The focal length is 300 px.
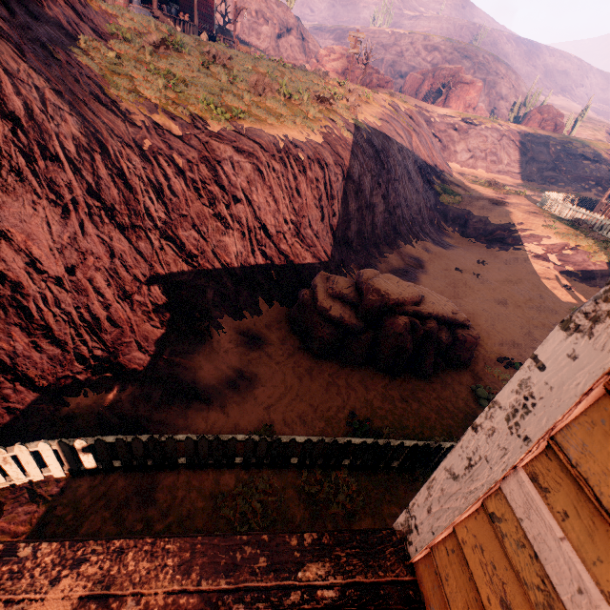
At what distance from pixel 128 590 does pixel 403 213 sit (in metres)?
18.1

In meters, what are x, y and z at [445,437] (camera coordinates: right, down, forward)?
(3.22, 3.03, 6.99)

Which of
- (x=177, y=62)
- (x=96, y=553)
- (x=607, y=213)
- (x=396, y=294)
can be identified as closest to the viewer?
(x=96, y=553)

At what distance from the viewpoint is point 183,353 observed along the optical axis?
7457 mm

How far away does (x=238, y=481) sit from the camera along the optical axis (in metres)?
5.46

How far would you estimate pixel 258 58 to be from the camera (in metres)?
16.8

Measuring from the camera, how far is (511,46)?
7600 centimetres

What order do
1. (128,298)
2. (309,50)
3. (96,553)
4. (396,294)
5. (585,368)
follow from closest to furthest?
(585,368) < (96,553) < (128,298) < (396,294) < (309,50)

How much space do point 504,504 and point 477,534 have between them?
190 mm

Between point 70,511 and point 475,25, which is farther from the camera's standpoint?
point 475,25

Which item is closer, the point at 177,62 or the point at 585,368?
the point at 585,368

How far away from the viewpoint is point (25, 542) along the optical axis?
1.38 m

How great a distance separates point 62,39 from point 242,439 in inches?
473

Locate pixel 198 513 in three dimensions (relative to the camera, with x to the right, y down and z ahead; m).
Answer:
(-1.73, 3.38, 4.96)

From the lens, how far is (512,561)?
0.87m

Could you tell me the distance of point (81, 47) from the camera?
9.36 metres

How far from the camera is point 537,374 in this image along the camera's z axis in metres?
0.85

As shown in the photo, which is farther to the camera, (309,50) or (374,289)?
(309,50)

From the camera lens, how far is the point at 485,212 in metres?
20.4

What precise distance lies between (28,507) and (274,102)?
45.5 ft

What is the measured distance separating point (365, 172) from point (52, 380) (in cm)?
1341

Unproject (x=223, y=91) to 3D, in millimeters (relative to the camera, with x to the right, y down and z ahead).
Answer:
(-3027, -7947, 11328)

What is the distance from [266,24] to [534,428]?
4882cm
